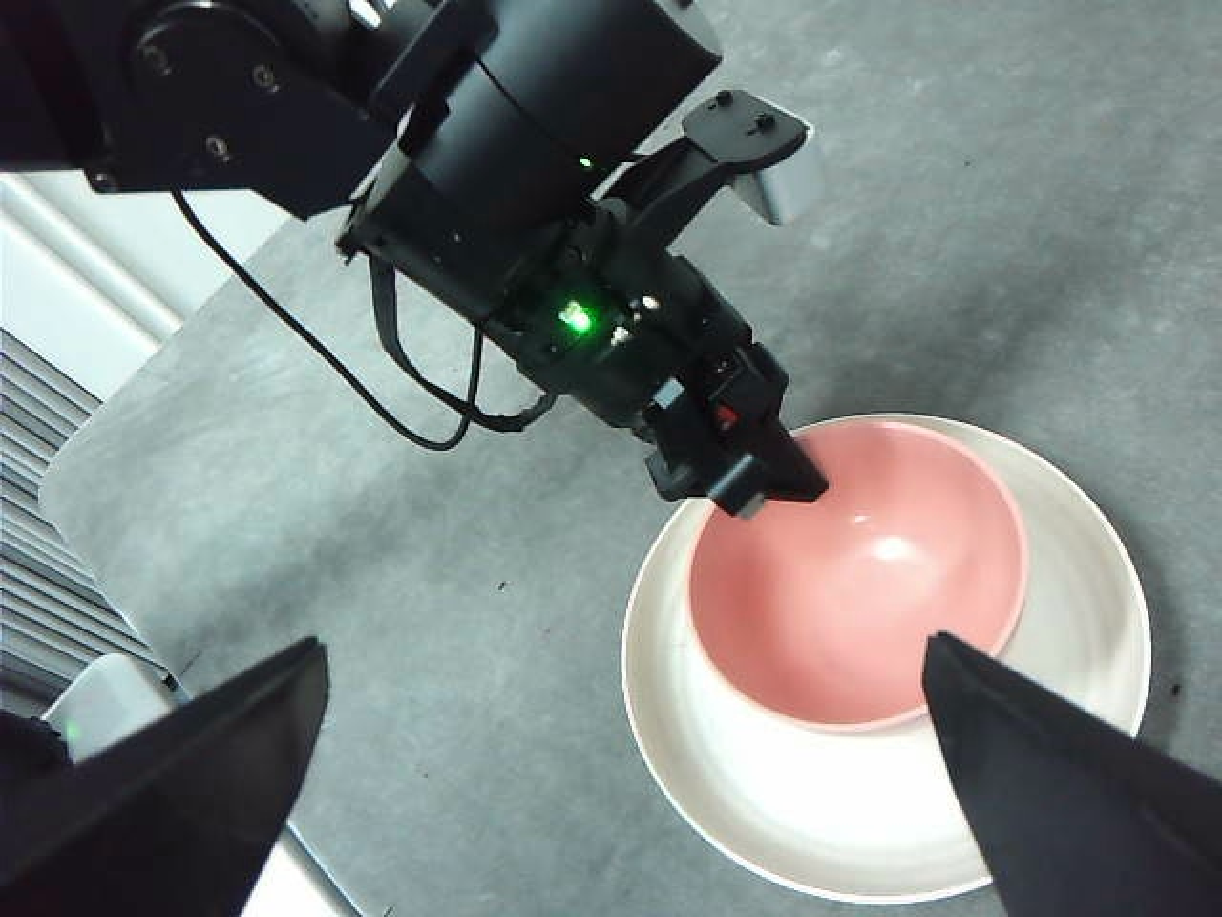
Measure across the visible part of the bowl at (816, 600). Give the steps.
True size ~ 12.1 cm
Edges: (737, 690), (982, 463)
Size in pixels = sqrt((982 - 737)**2 + (690 - 463)**2) = 334 px
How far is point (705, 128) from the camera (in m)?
0.270
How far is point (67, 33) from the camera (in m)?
0.206
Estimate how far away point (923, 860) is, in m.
0.300
